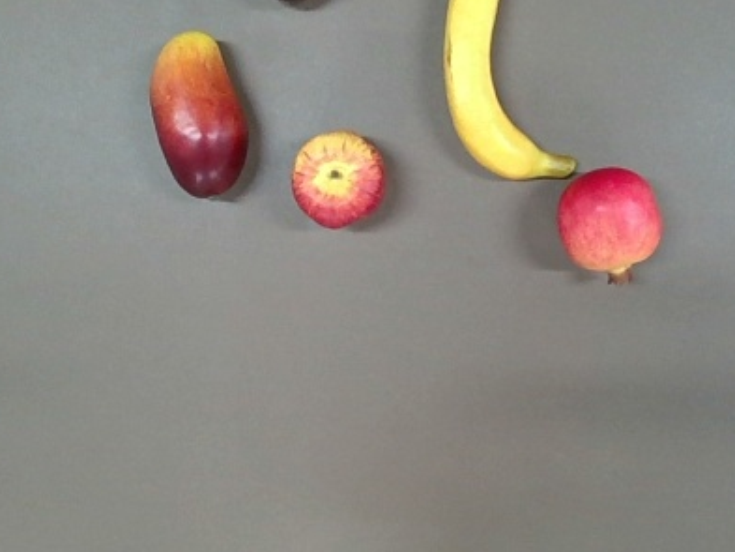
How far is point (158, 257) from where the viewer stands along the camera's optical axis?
616mm

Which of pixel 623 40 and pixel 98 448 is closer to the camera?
pixel 623 40

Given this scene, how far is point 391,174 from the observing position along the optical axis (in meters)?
0.591

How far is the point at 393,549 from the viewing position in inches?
24.81

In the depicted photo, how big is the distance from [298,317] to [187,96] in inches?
7.60

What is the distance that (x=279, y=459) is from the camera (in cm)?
62.9

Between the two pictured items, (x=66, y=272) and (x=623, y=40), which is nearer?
(x=623, y=40)

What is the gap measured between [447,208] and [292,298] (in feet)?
0.487

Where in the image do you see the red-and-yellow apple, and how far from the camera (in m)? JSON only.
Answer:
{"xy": [339, 176], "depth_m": 0.532}

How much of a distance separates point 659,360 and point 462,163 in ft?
0.756

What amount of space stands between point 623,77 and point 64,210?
1.526ft

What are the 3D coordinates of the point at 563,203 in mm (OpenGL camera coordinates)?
(146, 54, -537)

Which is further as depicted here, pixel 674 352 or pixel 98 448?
pixel 98 448

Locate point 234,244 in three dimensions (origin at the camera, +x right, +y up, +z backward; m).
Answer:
(-0.109, 0.025, -0.609)

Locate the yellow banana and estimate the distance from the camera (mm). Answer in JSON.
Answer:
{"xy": [474, 62], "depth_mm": 539}

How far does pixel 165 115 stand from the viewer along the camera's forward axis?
0.548 meters

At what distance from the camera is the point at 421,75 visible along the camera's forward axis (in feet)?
1.902

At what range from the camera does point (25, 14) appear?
1.963 ft

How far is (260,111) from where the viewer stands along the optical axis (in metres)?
0.594
